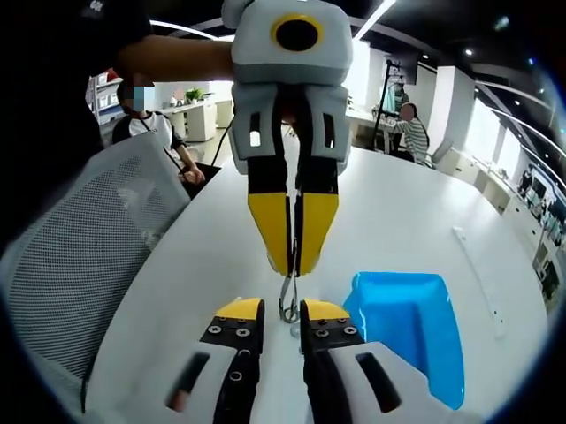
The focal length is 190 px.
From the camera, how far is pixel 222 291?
0.624 feet

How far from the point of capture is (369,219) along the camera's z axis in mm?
314

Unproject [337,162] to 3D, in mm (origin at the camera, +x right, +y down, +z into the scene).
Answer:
(32, -32, 106)

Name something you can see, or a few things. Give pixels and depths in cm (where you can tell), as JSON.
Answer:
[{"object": "thin metal tweezers", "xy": [289, 292], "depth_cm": 19.8}, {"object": "mesh office chair", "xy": [80, 239]}]

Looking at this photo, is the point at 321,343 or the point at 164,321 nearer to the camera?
the point at 321,343

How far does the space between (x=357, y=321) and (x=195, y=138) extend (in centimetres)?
369.0

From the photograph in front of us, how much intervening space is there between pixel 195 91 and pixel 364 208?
3847 mm

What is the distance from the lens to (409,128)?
156.7cm

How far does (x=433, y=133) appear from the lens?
2.75 metres

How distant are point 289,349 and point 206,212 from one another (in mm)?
244

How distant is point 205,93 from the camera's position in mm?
3121

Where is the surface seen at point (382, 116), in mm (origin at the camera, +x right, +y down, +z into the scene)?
(1062, -1080, 1607)

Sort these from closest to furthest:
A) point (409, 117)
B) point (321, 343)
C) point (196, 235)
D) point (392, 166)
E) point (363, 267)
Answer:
point (321, 343) → point (363, 267) → point (196, 235) → point (392, 166) → point (409, 117)

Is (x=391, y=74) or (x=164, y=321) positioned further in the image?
(x=391, y=74)

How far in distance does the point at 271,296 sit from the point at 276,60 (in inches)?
8.36

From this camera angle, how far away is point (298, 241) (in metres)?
0.10

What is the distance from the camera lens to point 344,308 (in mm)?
178

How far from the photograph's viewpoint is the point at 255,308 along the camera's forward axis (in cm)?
9.3
